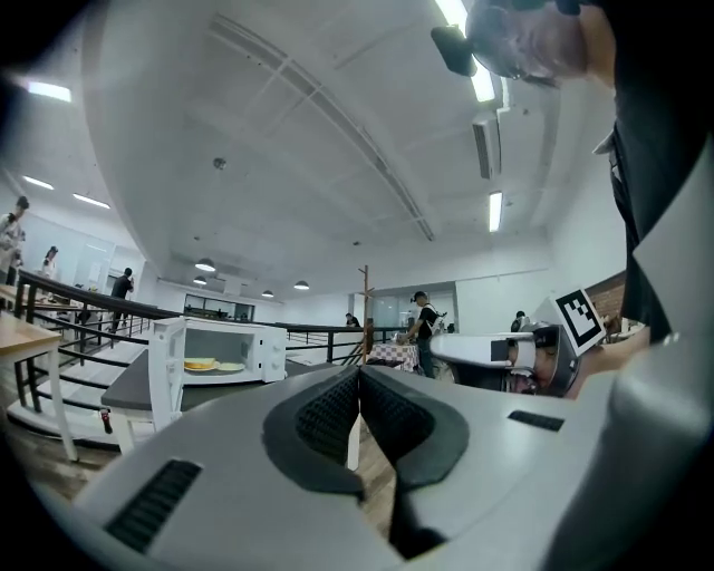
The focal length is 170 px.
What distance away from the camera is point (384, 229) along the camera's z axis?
4.231 meters

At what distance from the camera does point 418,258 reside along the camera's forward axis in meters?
4.466

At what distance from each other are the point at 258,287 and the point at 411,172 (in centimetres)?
618.9

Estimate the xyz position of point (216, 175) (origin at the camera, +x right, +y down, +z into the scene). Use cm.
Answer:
(-252.8, -198.8, 220.7)

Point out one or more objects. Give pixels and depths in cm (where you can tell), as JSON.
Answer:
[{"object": "yellowish food", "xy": [200, 364]}, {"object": "dark bench", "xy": [134, 393]}, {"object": "white microwave", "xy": [223, 347], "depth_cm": 70.9}]

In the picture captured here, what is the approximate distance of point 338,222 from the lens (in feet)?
13.101

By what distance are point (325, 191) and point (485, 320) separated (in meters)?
4.551

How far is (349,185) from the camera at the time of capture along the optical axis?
9.613 feet

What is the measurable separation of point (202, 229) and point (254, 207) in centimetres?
170.1

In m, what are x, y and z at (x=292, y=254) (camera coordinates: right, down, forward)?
(-2.101, -1.005, 5.294)

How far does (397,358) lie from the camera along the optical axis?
228.7cm

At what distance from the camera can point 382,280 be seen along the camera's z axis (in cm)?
491.4

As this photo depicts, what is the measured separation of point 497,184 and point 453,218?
1.297 metres

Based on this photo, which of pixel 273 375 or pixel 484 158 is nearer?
pixel 273 375

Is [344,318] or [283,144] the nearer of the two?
[283,144]

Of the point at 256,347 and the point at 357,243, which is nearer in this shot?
the point at 256,347

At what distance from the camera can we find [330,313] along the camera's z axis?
5.470m

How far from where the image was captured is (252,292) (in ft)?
19.149
